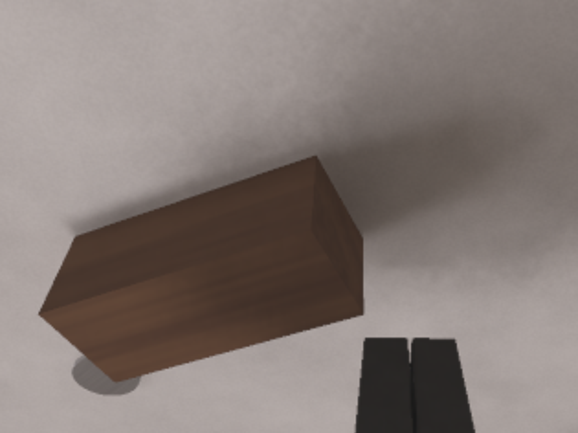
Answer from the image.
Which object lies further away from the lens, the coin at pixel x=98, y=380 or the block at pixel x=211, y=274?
the coin
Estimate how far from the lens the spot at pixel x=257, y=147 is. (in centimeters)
15.0cm
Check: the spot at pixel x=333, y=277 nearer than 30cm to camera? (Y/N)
Y
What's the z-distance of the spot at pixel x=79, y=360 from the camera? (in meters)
0.206m
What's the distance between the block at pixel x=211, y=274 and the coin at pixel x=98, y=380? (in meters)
0.090m
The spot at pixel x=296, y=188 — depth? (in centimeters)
14.4cm
